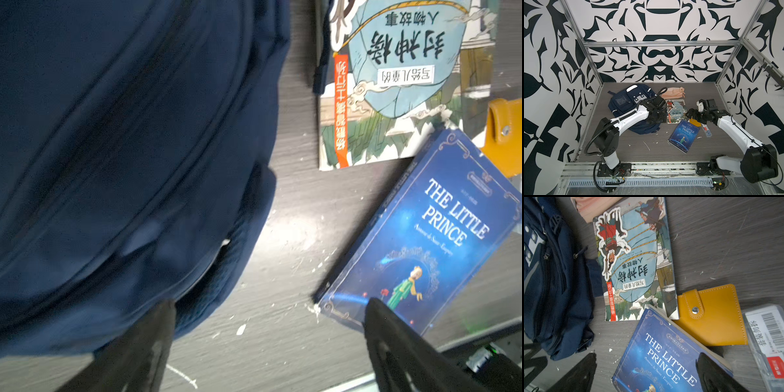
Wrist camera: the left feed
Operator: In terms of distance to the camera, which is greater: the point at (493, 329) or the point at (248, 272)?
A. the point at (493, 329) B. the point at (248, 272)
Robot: A
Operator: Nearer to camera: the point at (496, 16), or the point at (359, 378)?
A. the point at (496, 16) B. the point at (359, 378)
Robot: A
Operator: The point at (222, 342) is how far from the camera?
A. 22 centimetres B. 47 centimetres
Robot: A
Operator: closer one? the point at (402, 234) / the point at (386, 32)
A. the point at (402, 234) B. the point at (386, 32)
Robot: B
